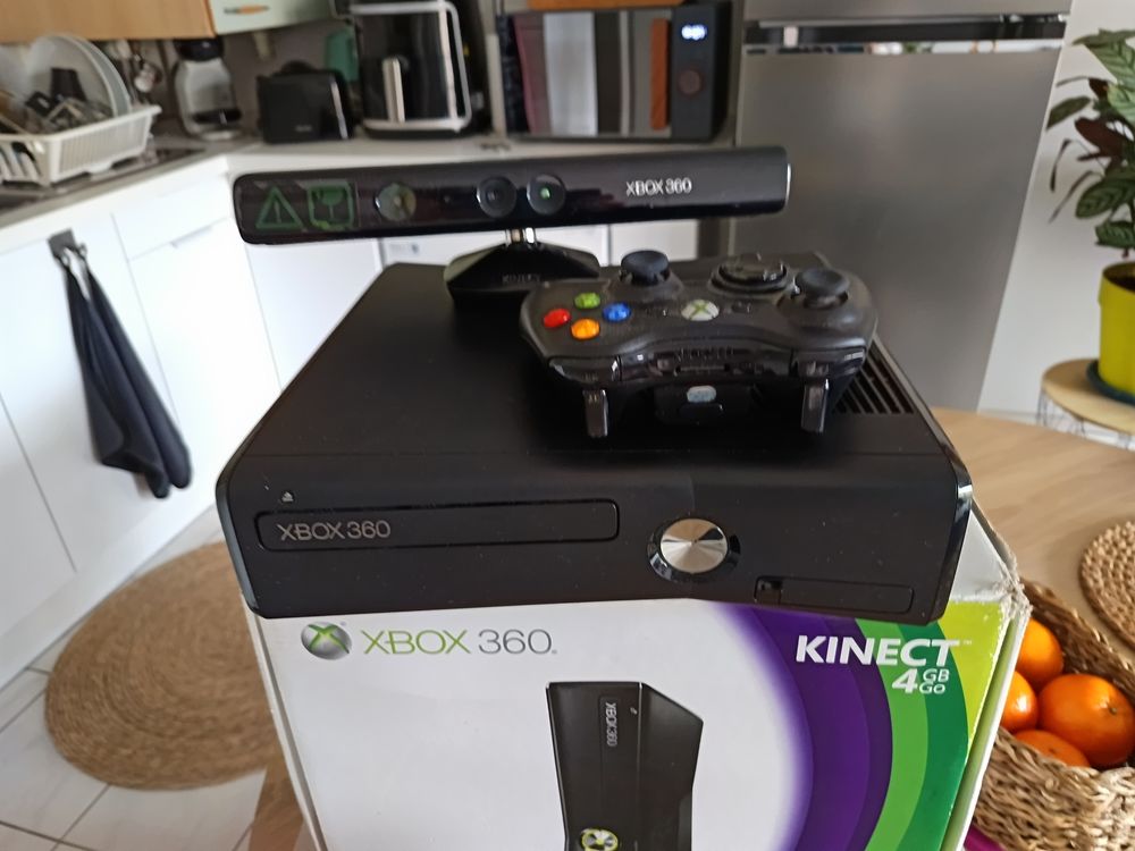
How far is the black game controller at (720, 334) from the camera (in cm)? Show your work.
Opposite edges: (520, 330), (876, 323)
True size ≈ 15.3 cm
Size in pixels = sqrt((876 - 520)^2 + (330 - 323)^2) = 356 px
Focal length ≈ 790 px
Depth = focal length * true size / size in pixels = 790 * 15.3 / 356 = 34.0 cm
